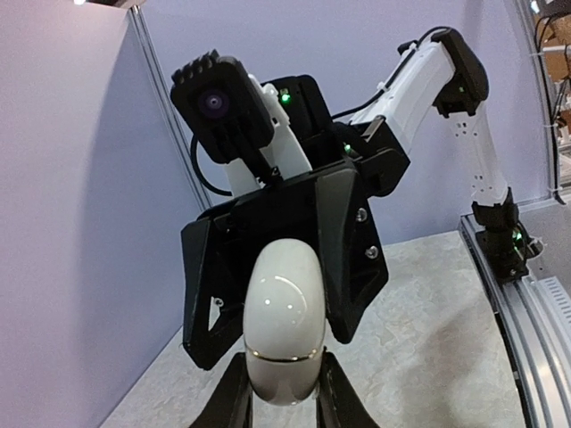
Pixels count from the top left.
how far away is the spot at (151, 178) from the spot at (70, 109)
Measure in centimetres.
I get 29.3 cm.
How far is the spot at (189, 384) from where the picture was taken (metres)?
Roughly 0.503 m from the viewpoint.
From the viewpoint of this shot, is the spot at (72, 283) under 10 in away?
No.
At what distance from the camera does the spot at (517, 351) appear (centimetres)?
Estimated at 31.4 cm.
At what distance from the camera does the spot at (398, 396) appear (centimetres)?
Estimated at 34.9 cm.
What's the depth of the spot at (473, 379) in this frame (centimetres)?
It's 31.6 cm away.
